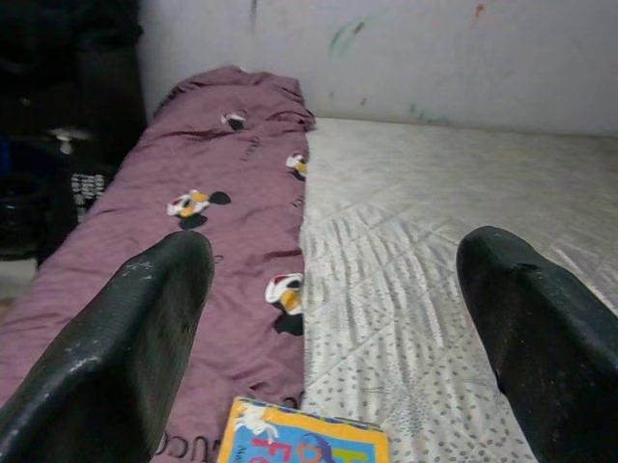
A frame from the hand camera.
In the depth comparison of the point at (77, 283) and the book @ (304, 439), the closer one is the book @ (304, 439).
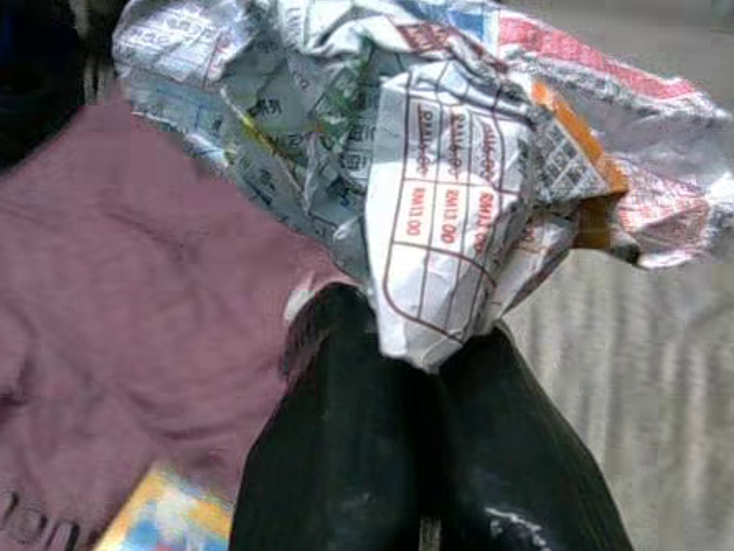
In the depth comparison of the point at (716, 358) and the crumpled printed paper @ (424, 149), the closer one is the crumpled printed paper @ (424, 149).
